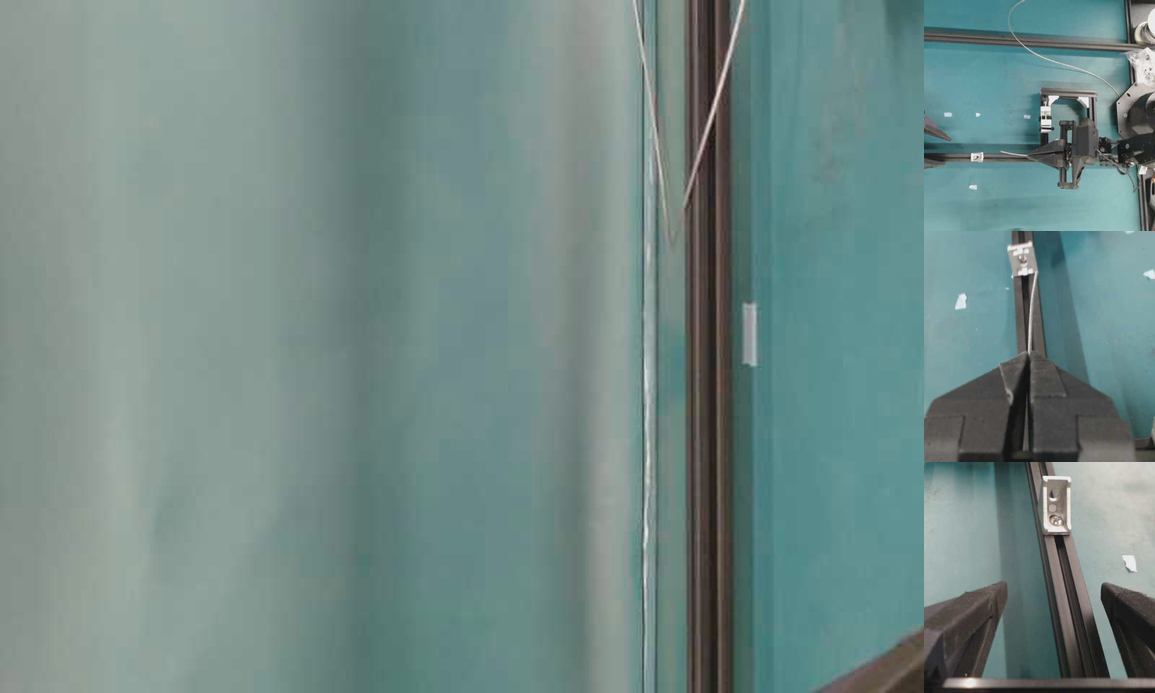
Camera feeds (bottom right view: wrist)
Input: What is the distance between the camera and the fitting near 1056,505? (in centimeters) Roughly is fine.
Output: 21 cm.
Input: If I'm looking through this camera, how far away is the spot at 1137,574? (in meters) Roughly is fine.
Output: 0.24 m.
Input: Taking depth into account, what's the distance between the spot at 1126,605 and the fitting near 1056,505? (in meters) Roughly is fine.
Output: 0.11 m.
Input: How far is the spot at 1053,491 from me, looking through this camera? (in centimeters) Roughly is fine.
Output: 20 cm.
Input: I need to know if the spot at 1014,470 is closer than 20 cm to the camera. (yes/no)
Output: No.
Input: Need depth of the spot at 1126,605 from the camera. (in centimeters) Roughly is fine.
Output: 12 cm.
